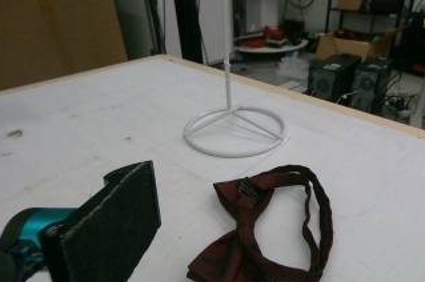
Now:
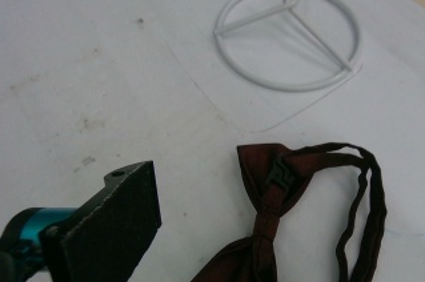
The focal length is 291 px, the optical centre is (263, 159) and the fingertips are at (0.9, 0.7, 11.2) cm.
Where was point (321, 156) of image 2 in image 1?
[274, 175]
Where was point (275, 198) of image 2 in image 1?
[247, 203]
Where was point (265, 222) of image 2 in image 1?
[244, 218]
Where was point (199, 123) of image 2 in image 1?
[181, 183]
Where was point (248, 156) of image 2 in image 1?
[222, 189]
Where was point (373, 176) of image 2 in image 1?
[314, 185]
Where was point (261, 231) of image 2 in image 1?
[242, 222]
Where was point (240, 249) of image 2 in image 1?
[228, 237]
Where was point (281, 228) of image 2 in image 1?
[257, 229]
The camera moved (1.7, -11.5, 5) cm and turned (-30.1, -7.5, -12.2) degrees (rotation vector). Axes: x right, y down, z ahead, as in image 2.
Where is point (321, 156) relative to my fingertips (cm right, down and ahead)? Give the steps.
Match in image 1: (274, 175)
Lens distortion: small
Without the rotation = (274, 175) rotated by (30.1, 7.5, 12.2) degrees = (331, 18)
Parallax in y = 18 - 156 = -138 px
Pixels from centre = 18 - 159 = -141 px
Depth = (focal length · move down - pixels from centre · move ahead) / parallax = (291 · (-11.5) - (-141) · 5) / (-138) = (-3346.5 - (-705)) / (-138) = -2641.5 / (-138) = 19.1 cm
Right of the camera = (x - centre x) · depth / focal length = (321 - 263) · 19.1 / 291 = 3.8 cm
Down from the camera = (y - centre y) · depth / focal length = (156 - 159) · 19.1 / 291 = -0.2 cm
Offset = (right, down, depth) - fingertips = (3.8, -0.2, 19.1) - (0.9, 0.7, 11.2) = (2.9, -0.9, 7.9) cm
Is that point where the fingertips would close? no
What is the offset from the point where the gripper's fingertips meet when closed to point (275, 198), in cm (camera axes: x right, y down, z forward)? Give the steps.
Match in image 1: (247, 203)
Lens distortion: small
Without the rotation = (247, 203) rotated by (30.1, 7.5, 12.2) degrees = (294, 45)
Parallax in y = 45 - 198 = -153 px
Pixels from centre = 45 - 159 = -114 px
Depth = (focal length · move down - pixels from centre · move ahead) / parallax = (291 · (-11.5) - (-114) · 5) / (-153) = (-3346.5 - (-570)) / (-153) = -2776.5 / (-153) = 18.1 cm
Right of the camera = (x - centre x) · depth / focal length = (275 - 263) · 18.1 / 291 = 0.7 cm
Down from the camera = (y - centre y) · depth / focal length = (198 - 159) · 18.1 / 291 = 2.4 cm
Offset = (right, down, depth) - fingertips = (0.7, 2.4, 18.1) - (0.9, 0.7, 11.2) = (-0.2, 1.7, 6.9) cm
Is that point where the fingertips would close? no
